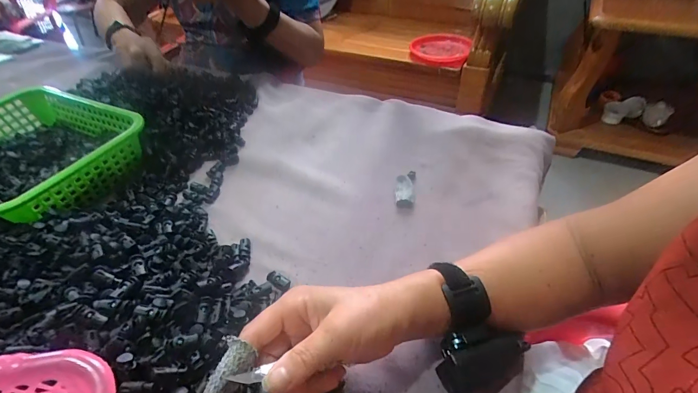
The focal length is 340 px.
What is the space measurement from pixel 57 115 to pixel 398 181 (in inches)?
24.09

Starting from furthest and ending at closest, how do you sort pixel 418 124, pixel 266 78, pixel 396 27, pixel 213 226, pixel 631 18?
pixel 396 27 → pixel 631 18 → pixel 266 78 → pixel 418 124 → pixel 213 226

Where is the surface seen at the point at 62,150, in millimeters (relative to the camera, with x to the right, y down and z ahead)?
(-457, -74, 548)

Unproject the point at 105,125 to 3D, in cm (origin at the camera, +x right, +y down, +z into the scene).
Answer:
(-39.3, -11.5, 55.4)

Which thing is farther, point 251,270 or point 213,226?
point 213,226

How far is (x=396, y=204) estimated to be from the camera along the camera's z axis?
0.46m

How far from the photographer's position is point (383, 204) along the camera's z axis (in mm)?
464

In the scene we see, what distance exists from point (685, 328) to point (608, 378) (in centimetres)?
5.5

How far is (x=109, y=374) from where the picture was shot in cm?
21.9

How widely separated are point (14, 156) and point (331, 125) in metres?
0.50

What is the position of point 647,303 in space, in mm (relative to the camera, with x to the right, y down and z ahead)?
(183, 66, 211)

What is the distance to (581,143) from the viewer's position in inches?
50.02

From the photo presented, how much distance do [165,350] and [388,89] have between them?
1.34 meters

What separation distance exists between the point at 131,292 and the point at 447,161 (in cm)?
42.6

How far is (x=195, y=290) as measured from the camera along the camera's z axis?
346 mm

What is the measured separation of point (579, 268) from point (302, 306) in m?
0.24

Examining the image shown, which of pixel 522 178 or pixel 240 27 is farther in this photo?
pixel 240 27

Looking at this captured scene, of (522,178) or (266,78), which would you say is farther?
(266,78)

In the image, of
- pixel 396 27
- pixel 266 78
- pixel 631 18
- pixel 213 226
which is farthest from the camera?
pixel 396 27

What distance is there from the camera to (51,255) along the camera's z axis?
1.198 ft

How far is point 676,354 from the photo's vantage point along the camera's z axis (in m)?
0.19

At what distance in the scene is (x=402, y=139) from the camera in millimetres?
543

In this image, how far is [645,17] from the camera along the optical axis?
1.02 metres
